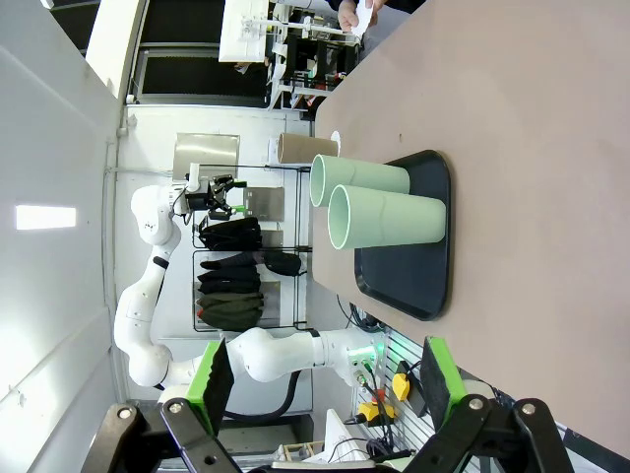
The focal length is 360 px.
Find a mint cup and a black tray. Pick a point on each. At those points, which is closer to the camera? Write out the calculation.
Mint cup: pixel (366, 217), depth ≈ 44.4 cm
Black tray: pixel (406, 276), depth ≈ 61.3 cm
Compare the depths: 44.4 < 61.3
Answer: mint cup
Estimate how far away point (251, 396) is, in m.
4.290
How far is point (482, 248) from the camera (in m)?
0.424
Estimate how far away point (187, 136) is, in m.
4.027
